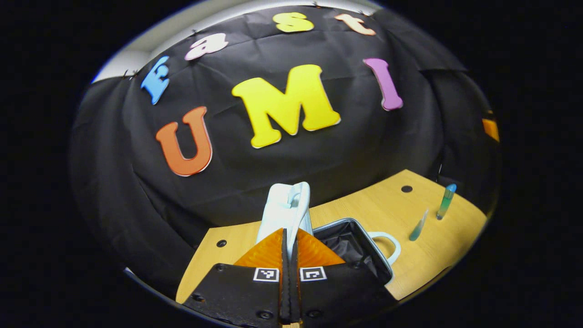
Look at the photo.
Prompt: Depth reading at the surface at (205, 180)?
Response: 518 millimeters

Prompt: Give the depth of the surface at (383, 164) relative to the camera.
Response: 544 millimeters

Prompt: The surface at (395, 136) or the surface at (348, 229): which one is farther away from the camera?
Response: the surface at (395, 136)

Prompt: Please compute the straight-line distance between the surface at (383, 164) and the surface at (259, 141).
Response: 529 millimeters

